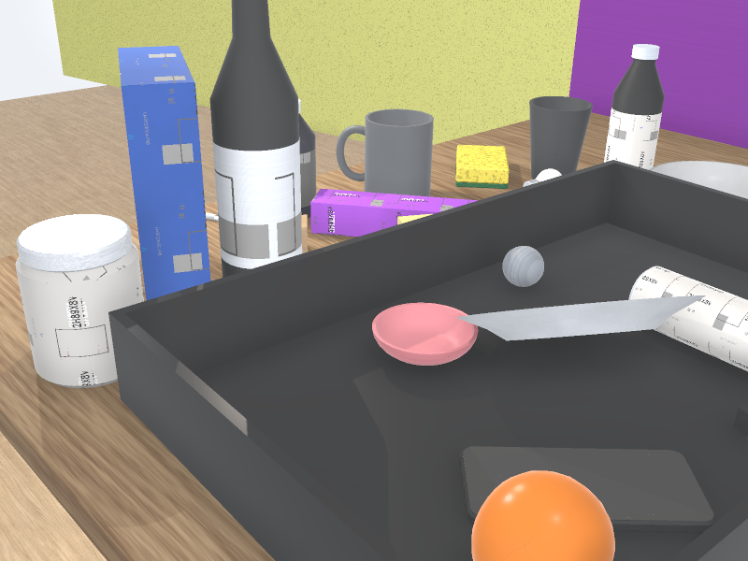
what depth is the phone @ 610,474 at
54.2 cm
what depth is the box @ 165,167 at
66.7 cm
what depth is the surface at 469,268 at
83.2 cm
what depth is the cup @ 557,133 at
105.3 cm
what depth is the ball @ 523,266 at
78.5 cm
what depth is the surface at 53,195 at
339.2 cm
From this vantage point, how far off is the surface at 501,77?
358.5 cm
